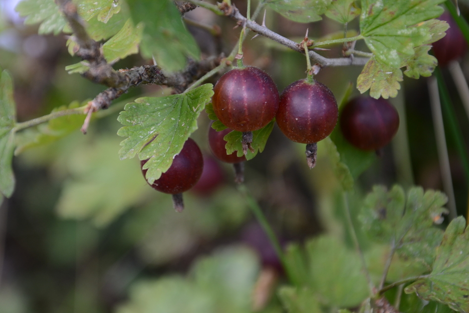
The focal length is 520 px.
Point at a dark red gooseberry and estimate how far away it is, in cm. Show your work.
Location: (245, 99)
Opposite edges: (212, 107), (277, 91)
Size in pixels = sqrt((277 - 212)^2 + (107 - 91)^2) = 67 px
Physical size ≈ 1.3 cm
Distance from the camera = focal length * physical size / size in pixels = 520 * 1.3 / 67 = 10.1 cm
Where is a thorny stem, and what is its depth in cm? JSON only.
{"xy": [282, 38], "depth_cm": 10.4}
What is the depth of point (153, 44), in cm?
8.9
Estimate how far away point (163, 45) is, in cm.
9.0
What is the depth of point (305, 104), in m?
0.099
